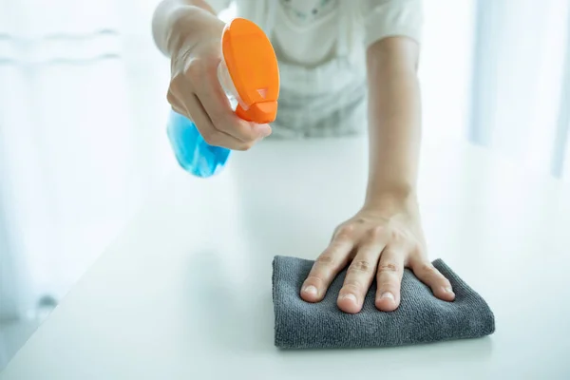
- The folded cloth near (370, 319), length end to end? Use centimetres. Digits only.
= 22.8
- Is the breadth of the spray bottle near (241, 94) smaller than 3cm?
= no
- distance camera the folded cloth near (370, 319)
Use centimetres. Digits only.
= 78.9
- Please report the distance between the lens and the spray bottle near (241, 94). Use centimetres. Digits only.
= 80.5
